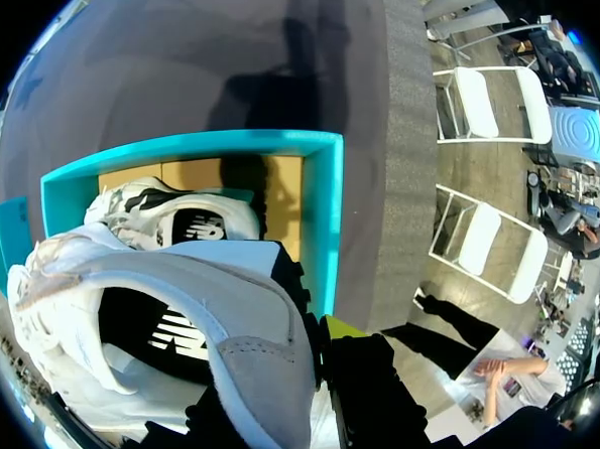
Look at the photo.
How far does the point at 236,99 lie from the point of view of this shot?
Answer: 256 millimetres.
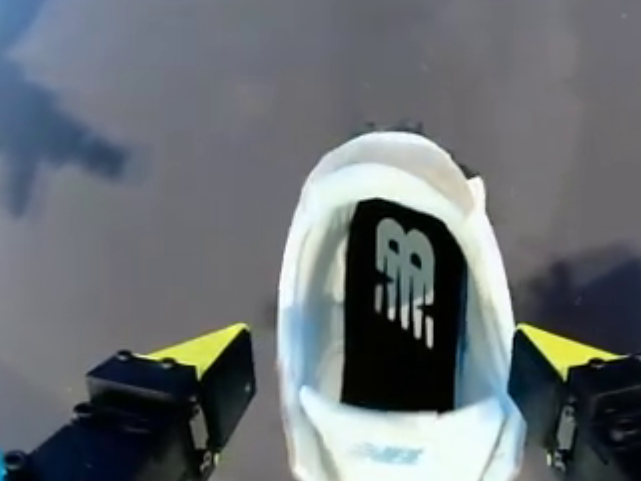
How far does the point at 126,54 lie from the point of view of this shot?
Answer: 286 millimetres.
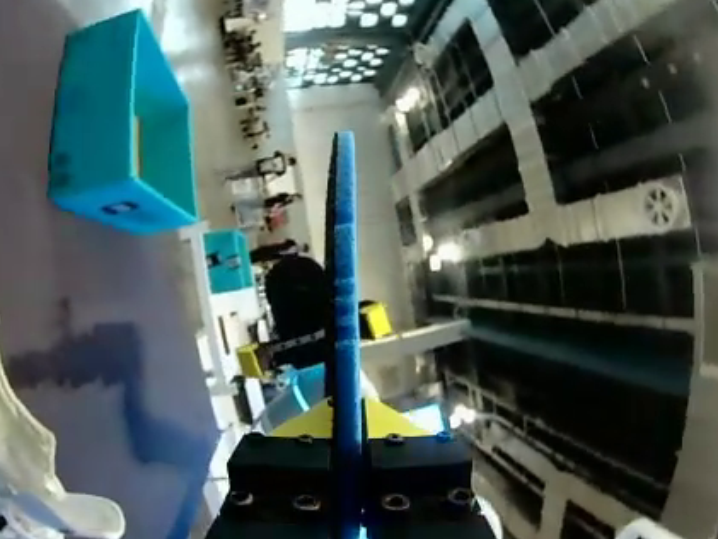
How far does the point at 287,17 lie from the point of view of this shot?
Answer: 6211 millimetres.
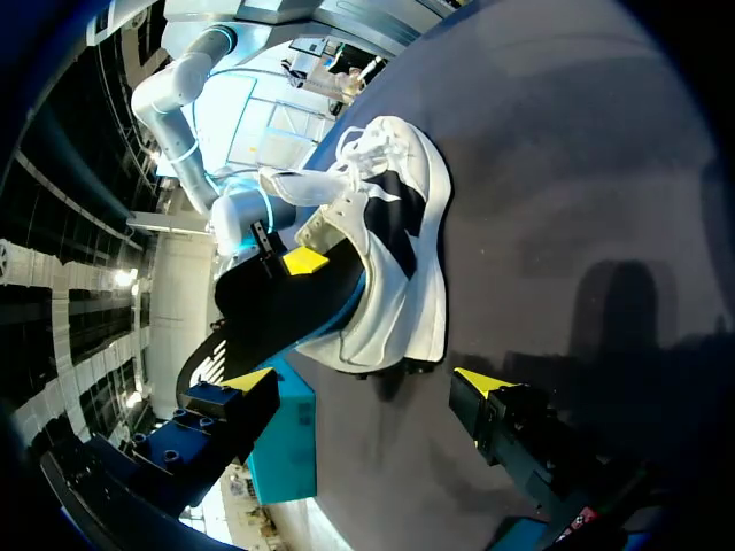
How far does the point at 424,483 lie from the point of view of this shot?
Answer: 180 millimetres.
